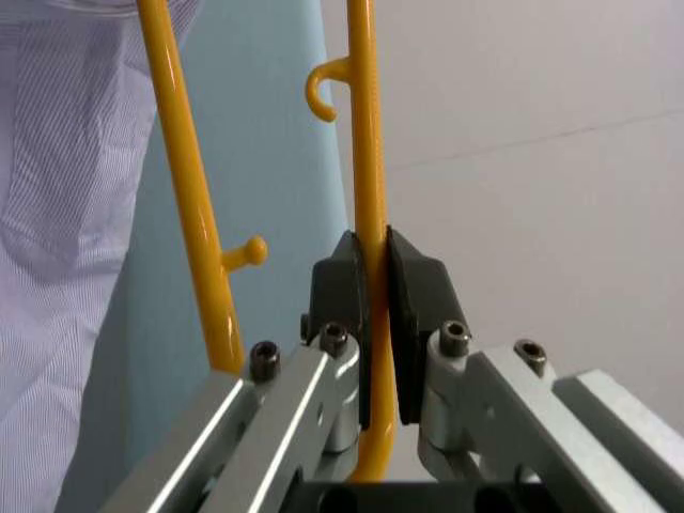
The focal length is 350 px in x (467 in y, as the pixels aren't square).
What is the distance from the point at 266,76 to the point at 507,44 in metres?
0.55

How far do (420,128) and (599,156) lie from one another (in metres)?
0.38

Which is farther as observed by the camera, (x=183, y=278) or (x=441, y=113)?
(x=441, y=113)

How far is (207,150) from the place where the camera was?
2.023 ft

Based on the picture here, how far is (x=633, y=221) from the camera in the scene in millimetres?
701

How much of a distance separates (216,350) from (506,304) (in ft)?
2.23

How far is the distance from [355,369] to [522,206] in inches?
29.26

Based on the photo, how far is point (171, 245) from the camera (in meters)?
0.58

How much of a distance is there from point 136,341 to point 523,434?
608mm

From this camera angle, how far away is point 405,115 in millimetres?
766

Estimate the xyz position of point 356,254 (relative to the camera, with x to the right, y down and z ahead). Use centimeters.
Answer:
(0.6, -0.1, 11.9)

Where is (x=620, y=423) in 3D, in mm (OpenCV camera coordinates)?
(53, 23, 64)

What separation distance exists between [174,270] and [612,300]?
2.695 ft

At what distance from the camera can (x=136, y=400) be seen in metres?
0.53

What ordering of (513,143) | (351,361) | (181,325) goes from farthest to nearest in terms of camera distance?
1. (513,143)
2. (181,325)
3. (351,361)

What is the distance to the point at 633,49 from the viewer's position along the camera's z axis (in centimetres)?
76.5

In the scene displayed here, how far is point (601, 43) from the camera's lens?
0.77m

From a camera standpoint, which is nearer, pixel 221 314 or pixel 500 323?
pixel 221 314

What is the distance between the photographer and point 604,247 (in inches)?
27.39

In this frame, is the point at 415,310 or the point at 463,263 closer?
the point at 415,310

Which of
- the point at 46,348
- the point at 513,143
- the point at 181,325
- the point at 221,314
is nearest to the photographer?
the point at 221,314

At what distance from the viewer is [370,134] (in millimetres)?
136

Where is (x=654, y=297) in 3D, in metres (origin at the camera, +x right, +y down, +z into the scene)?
(0.619, 0.059, 0.674)
